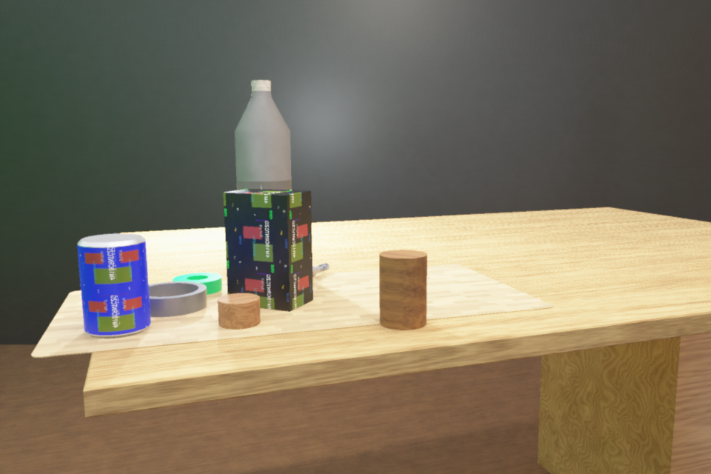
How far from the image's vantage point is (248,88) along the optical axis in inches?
121.31

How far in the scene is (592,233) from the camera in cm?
144.0

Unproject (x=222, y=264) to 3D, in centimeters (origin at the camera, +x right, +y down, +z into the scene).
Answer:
(-23.7, 5.0, 112.5)

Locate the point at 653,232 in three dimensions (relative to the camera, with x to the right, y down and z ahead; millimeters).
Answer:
(687, -11, 1454)

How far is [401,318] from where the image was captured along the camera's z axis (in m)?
0.73

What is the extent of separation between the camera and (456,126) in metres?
3.09

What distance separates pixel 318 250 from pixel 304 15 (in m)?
2.08

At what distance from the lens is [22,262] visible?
10.630 ft

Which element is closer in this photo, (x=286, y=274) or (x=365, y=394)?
(x=286, y=274)

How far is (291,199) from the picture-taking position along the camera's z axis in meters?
0.80

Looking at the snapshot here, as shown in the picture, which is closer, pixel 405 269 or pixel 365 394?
pixel 405 269

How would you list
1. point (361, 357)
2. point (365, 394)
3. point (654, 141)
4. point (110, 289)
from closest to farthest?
1. point (361, 357)
2. point (110, 289)
3. point (365, 394)
4. point (654, 141)

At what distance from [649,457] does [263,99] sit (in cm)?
132.3

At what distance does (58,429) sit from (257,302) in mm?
1972

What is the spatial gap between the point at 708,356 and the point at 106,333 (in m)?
1.40

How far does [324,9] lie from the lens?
9.895ft

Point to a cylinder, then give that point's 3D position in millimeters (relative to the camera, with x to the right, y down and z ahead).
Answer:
(238, 311), at (-137, 87, 739)

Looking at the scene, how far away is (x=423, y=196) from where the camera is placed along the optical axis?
315.0 cm
